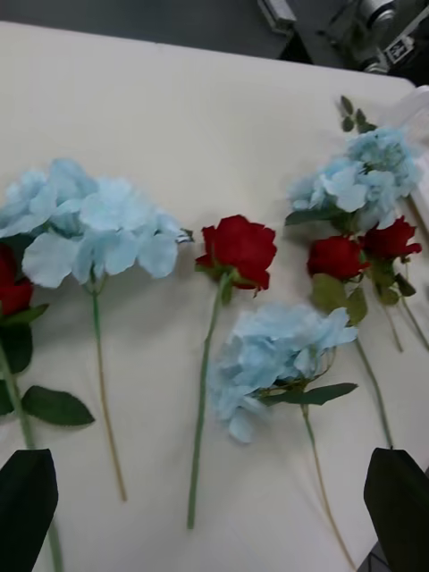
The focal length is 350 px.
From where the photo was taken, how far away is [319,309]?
485 millimetres

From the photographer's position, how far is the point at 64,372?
30.5 cm

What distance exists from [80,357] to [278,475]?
0.779 feet

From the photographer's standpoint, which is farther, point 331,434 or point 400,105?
point 400,105

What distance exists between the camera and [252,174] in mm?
524

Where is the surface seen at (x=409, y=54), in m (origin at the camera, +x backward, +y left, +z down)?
(-1.699, -0.966, -1.141)

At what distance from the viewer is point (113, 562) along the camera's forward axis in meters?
0.27

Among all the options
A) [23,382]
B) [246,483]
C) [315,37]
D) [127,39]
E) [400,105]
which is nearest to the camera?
[23,382]

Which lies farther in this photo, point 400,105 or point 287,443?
point 400,105

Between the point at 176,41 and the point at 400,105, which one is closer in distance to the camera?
the point at 400,105

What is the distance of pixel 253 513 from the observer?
1.114 feet

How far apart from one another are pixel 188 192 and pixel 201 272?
11.1 centimetres

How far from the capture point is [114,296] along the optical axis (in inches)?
13.88

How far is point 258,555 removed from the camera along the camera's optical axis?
1.077ft

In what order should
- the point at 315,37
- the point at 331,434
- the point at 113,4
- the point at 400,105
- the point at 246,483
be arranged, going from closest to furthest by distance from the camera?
the point at 246,483 → the point at 331,434 → the point at 400,105 → the point at 113,4 → the point at 315,37

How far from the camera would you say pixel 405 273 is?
2.070 ft

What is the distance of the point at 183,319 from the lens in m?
0.38

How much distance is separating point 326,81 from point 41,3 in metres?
1.40

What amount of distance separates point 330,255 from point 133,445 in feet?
1.10

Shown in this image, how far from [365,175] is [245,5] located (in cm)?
246.4

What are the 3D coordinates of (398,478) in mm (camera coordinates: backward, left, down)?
(-88, -47, 49)

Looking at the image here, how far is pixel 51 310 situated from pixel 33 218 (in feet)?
0.30

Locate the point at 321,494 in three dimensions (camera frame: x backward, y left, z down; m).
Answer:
(-0.384, -0.120, 0.231)
